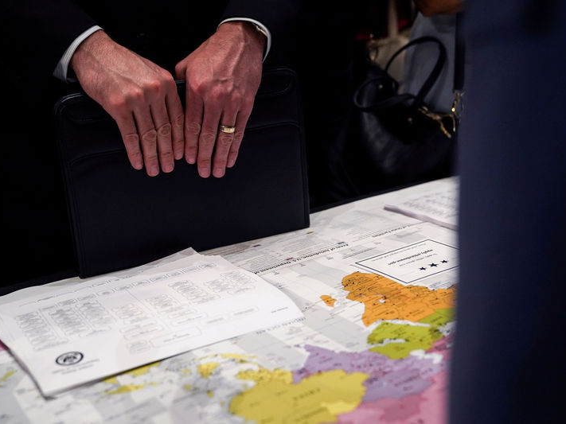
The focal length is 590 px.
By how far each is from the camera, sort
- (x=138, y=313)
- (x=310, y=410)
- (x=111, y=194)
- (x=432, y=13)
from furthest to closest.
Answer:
(x=432, y=13) → (x=111, y=194) → (x=138, y=313) → (x=310, y=410)

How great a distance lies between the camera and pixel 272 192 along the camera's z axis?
102 cm

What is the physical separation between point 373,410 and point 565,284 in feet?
0.89

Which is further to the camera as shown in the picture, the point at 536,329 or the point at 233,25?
the point at 233,25

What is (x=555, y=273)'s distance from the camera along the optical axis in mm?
307

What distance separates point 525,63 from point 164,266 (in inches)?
26.8

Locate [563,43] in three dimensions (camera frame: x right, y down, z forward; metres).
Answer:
(0.14, -0.08, 0.28)

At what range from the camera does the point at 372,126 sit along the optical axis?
1.46 metres

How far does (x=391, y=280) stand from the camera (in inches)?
31.6

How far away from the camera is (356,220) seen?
3.53 ft

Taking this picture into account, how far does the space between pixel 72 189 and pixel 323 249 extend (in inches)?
15.6

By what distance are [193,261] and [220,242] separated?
110 millimetres

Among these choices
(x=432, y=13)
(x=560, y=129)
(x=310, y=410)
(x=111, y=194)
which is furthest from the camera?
(x=432, y=13)

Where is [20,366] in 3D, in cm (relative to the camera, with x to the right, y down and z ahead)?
(-29, 17, 65)

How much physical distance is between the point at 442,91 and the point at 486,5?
123cm

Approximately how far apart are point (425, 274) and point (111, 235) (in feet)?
1.55

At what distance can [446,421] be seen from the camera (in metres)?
0.36

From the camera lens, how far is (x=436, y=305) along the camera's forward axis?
0.72 meters

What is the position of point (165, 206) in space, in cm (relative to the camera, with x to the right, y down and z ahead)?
(-19, -1, 94)

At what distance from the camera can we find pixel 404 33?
172 cm

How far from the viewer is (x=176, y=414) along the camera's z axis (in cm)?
54

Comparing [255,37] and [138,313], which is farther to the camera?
[255,37]

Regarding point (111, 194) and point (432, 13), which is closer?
point (111, 194)
